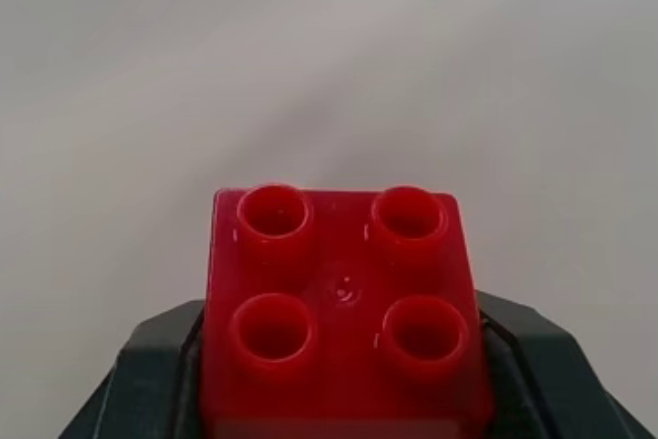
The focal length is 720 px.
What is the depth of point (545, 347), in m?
0.07
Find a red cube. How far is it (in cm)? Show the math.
Pixel: (349, 401)
Edge pixels: (203, 353), (480, 353)
Apparent size = 480 - 203 = 277 px
Actual size ~ 3.0 cm
Depth = focal length * actual size / apparent size = 720 * 3.0 / 277 = 7.8 cm
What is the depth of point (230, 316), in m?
0.08
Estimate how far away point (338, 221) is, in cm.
8.7
